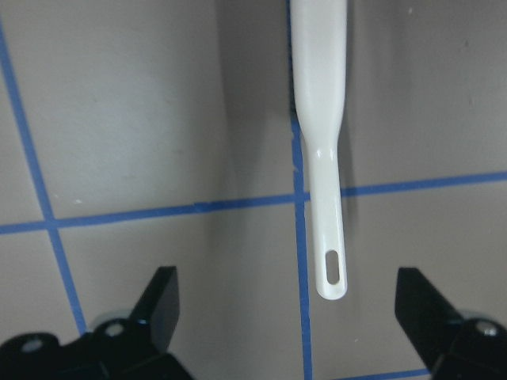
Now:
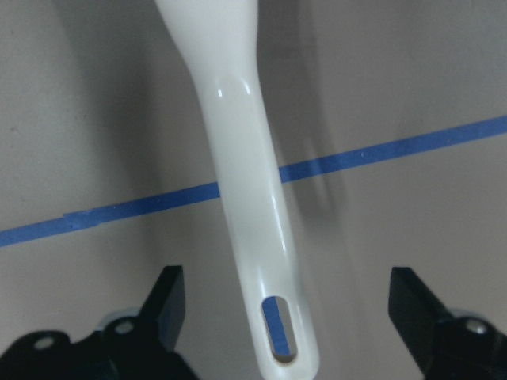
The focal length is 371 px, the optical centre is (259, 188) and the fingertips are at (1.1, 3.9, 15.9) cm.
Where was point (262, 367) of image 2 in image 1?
[320, 286]
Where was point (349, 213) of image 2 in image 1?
[359, 222]
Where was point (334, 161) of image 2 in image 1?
[355, 191]
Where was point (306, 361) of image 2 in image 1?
[342, 284]
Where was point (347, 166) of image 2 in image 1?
[361, 194]
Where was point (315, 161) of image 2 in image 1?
[344, 189]
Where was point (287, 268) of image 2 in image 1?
[339, 238]
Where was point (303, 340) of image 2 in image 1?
[342, 273]
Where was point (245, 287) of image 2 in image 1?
[318, 243]
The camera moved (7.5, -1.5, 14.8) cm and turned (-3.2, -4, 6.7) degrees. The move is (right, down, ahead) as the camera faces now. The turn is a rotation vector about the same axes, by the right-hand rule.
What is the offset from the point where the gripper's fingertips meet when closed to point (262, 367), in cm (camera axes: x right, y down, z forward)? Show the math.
Same point in image 1: (320, 286)
Lens distortion: small
Corrected for the turn = (320, 286) rotated by (3.2, 4, -6.7) degrees = (356, 256)
Parallax in y = 256 − 367 = -111 px
Pixels from centre = 256 − 188 = 68 px
Depth = (focal length × move down − pixels from centre × move ahead) / parallax = (371 × (-1.5) − 68 × 14.8) / (-111) = (-556.5 − 1006.4) / (-111) = -1562.9 / (-111) = 14.1 cm
Right of the camera = (x − centre x) × depth / focal length = (262 − 259) × 14.1 / 371 = 0.1 cm
Down from the camera = (y − centre y) × depth / focal length = (367 − 188) × 14.1 / 371 = 6.8 cm
From the fingertips = (right, down, depth) − fingertips = (0.1, 6.8, 14.1) − (1.1, 3.9, 15.9) = (-1.0, 2.9, -1.8) cm
Between the fingers? no
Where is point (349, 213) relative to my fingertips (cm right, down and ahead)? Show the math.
Same point in image 1: (359, 222)
Lens distortion: small
Corrected for the turn = (359, 222) rotated by (3.2, 4, -6.7) degrees = (389, 188)
Parallax in x = 389 − 349 = 40 px
Pixels from centre = 389 − 259 = 130 px
Depth = (focal length × move right − pixels from centre × move ahead) / parallax = (371 × 7.5 − 130 × 14.8) / 40 = (2782.5 − 1924) / 40 = 858.5 / 40 = 21.5 cm
Right of the camera = (x − centre x) × depth / focal length = (349 − 259) × 21.5 / 371 = 5.2 cm
Down from the camera = (y − centre y) × depth / focal length = (213 − 188) × 21.5 / 371 = 1.4 cm
From the fingertips = (right, down, depth) − fingertips = (5.2, 1.4, 21.5) − (1.1, 3.9, 15.9) = (4.1, -2.5, 5.6) cm
Between the fingers? no
